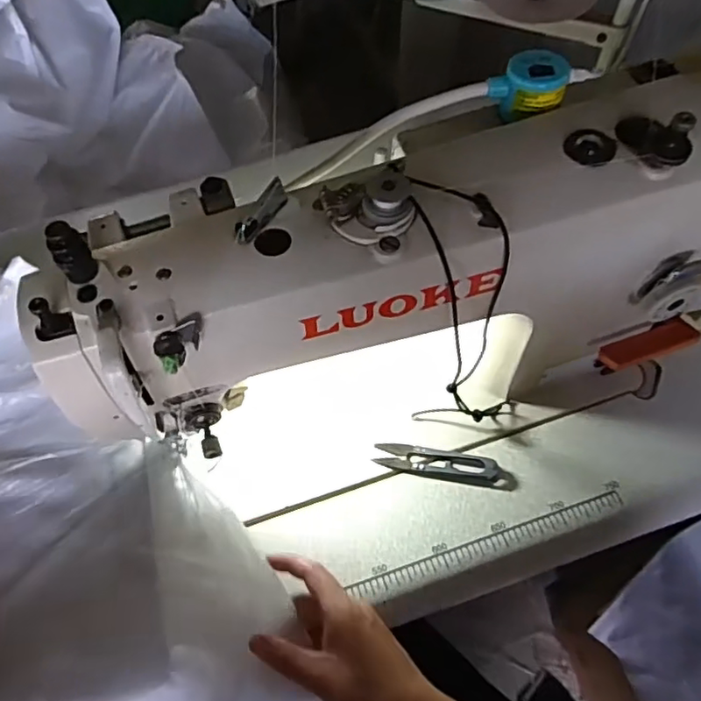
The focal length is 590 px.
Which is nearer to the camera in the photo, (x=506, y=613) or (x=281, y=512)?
(x=281, y=512)

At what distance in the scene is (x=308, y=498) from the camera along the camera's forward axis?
1.601ft

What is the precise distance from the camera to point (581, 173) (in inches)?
14.31

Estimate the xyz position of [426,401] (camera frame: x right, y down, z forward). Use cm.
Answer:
(6.5, 4.6, 52.0)

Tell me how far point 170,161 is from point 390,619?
3.089 feet

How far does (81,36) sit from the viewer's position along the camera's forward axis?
4.058 ft

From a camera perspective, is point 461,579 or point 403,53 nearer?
point 461,579

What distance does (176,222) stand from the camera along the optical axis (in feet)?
1.173

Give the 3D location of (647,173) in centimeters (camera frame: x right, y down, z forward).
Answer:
(17.5, -10.4, 37.0)

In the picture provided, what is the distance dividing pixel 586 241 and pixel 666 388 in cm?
24.9

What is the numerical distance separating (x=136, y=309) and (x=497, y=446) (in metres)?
0.329

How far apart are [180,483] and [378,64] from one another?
1.601 m

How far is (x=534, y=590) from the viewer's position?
1.165m

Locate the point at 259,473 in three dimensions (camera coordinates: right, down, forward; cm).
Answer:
(-8.0, 10.8, 50.3)

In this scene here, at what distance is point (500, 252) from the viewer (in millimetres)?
354

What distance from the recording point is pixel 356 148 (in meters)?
0.435

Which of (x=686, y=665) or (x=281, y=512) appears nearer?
(x=281, y=512)

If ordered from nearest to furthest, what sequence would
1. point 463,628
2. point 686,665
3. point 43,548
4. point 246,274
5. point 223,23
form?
point 246,274
point 43,548
point 686,665
point 463,628
point 223,23

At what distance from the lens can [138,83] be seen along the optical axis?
126.4 centimetres

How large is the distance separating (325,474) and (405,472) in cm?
6.8

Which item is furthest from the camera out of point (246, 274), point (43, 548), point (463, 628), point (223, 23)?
point (223, 23)

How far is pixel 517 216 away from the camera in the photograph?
34.9 cm

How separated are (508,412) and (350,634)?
0.244 m
